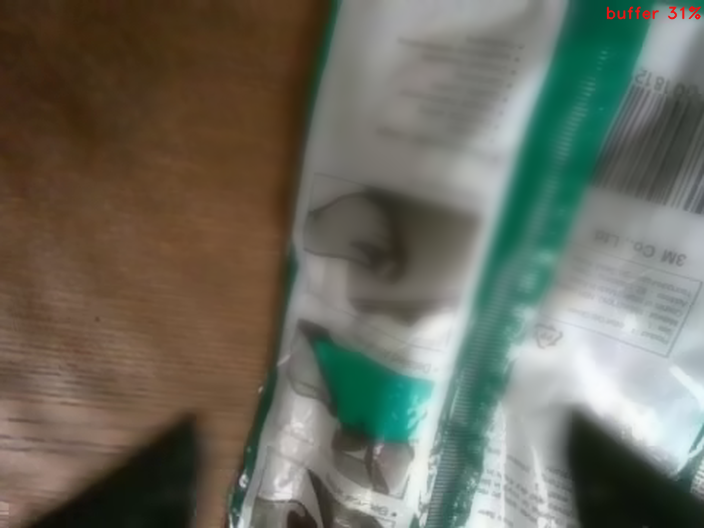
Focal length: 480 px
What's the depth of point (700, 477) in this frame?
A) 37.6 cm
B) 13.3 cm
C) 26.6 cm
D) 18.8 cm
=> B
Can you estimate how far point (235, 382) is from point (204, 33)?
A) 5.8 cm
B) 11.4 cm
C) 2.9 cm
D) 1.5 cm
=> B
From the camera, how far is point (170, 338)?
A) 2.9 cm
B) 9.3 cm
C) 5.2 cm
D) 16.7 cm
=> D
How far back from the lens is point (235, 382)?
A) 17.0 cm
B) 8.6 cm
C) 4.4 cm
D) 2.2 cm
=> A
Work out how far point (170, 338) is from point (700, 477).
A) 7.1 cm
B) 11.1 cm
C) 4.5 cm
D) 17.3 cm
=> D
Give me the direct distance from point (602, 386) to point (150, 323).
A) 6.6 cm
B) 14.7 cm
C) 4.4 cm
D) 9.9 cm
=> B
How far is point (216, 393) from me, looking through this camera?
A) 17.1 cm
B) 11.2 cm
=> A
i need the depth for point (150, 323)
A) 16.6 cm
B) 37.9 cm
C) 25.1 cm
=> A
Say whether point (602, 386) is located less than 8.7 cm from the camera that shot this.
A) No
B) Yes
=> A
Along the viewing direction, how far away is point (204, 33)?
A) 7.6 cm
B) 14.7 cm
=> B
